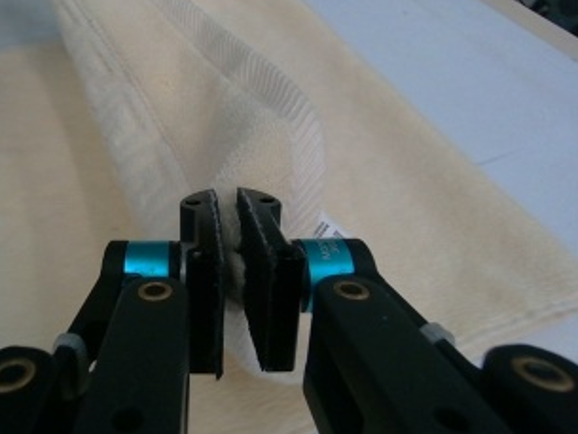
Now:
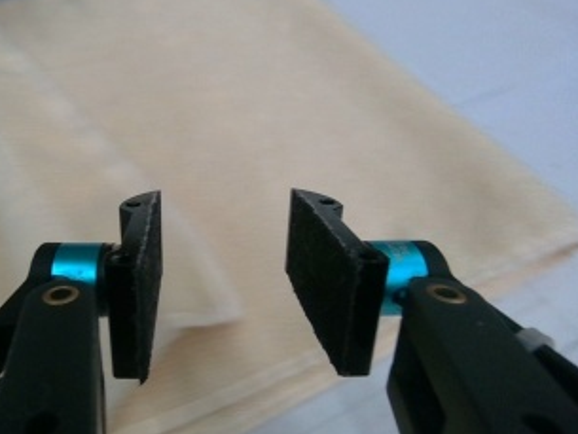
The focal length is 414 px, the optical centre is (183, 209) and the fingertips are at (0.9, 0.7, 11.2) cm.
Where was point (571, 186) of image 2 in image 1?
[572, 248]
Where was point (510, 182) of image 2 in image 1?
[519, 236]
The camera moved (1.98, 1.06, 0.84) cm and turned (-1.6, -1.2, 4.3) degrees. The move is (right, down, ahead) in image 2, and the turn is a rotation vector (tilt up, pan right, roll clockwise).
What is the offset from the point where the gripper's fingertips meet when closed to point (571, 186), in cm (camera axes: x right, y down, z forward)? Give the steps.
Same point in image 1: (572, 248)
Lens distortion: small
Corrected for the turn = (572, 248) rotated by (1.6, 1.2, -4.3) degrees = (590, 207)
Disparity in y = 207 − 186 = 21 px
Pixels from centre = 207 − 209 = -2 px
Depth = (focal length × move down − pixels from centre × move ahead) ÷ disparity = (414 × 1.06 − (-2) × 0.84) ÷ 21 = (438.84 − (-1.68)) ÷ 21 = 440.52 ÷ 21 = 21.0 cm
Right of the camera ≈ 19.9 cm
Down from the camera ≈ -1.2 cm
From the fingertips = (right, down, depth) − fingertips = (19.9, -1.2, 21.0) − (0.9, 0.7, 11.2) = (19.0, -1.9, 9.8) cm
Would the fingertips close on that exact spot? no
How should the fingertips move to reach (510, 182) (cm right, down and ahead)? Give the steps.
Same point in image 1: (519, 236)
Lens distortion: small
Corrected for the turn = (519, 236) rotated by (1.6, 1.2, -4.3) degrees = (534, 199)
Disparity in x = 534 − 510 = 24 px
Pixels from centre = 534 − 183 = 351 px
Depth = (focal length × move right − pixels from centre × move ahead) ÷ disparity = (414 × 1.98 − 351 × 0.84) ÷ 24 = (819.72 − 294.84) ÷ 24 = 524.88 ÷ 24 = 21.9 cm
Right of the camera ≈ 17.6 cm
Down from the camera ≈ -1.4 cm
From the fingertips = (right, down, depth) − fingertips = (17.6, -1.4, 21.9) − (0.9, 0.7, 11.2) = (16.7, -2.1, 10.7) cm
Would the fingertips close on that exact spot? no
